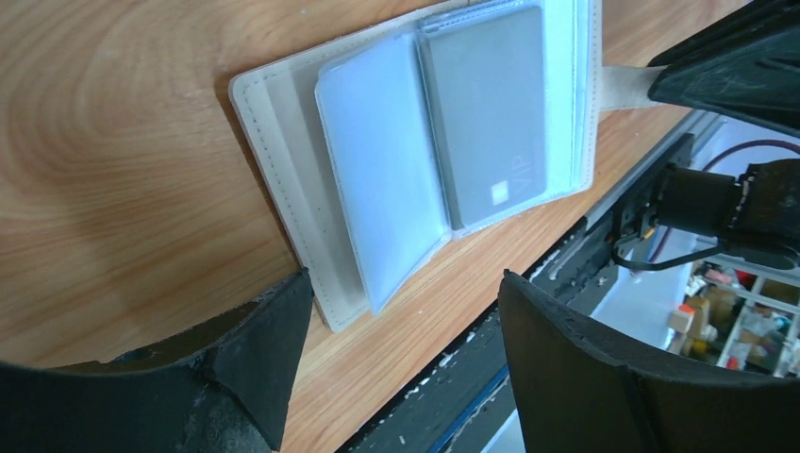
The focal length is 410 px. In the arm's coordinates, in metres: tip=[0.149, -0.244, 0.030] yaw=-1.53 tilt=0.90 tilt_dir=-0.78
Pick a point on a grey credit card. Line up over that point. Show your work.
Grey credit card: at (481, 54)
Going straight down, the gripper lands at: (368, 261)
Error right in the image ≈ 0.044 m
Error up in the image ≈ 0.078 m
Image right, in the arm's axes = (cos(yaw), sin(yaw)) = (cos(-1.53), sin(-1.53)) = (0.041, -0.999)
Image up, in the arm's axes = (-sin(yaw), cos(yaw)) = (0.999, 0.041)
Move = error right · image right + error up · image up = 0.044 · (0.041, -0.999) + 0.078 · (0.999, 0.041) = (0.080, -0.041) m
Goal = tip + move = (0.149, -0.244) + (0.080, -0.041) = (0.229, -0.285) m
Length of the move = √(0.080² + (-0.041)²) = 0.090 m
Lined up already (within 0.02 m)? 0.090 ≥ 0.02, so no
